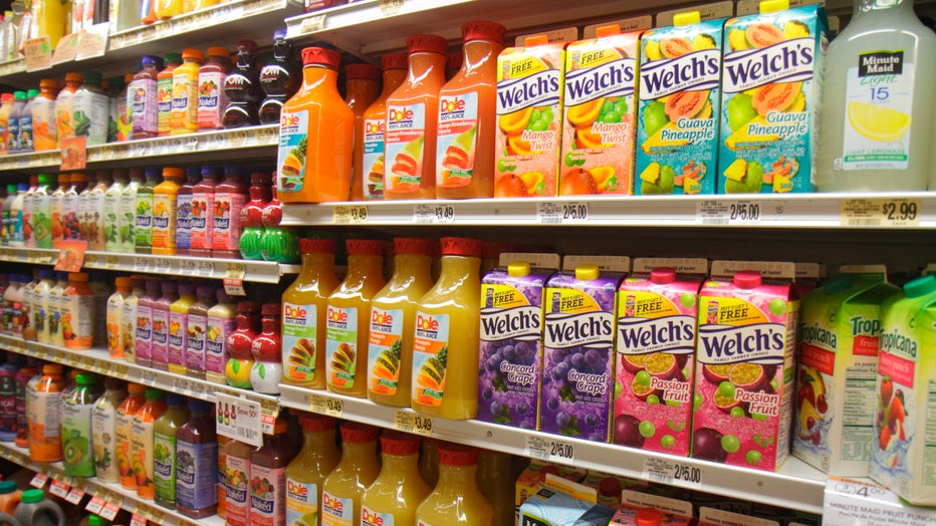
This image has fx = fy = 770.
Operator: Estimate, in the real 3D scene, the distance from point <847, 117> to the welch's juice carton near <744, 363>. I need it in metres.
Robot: 0.314 m
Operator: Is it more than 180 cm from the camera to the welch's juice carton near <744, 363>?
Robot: no
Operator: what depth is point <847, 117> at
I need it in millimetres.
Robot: 901 mm
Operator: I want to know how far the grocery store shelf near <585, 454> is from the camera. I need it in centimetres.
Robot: 103.9 cm
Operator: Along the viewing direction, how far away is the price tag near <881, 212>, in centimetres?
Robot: 86.3 cm
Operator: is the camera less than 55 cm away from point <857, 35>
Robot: no
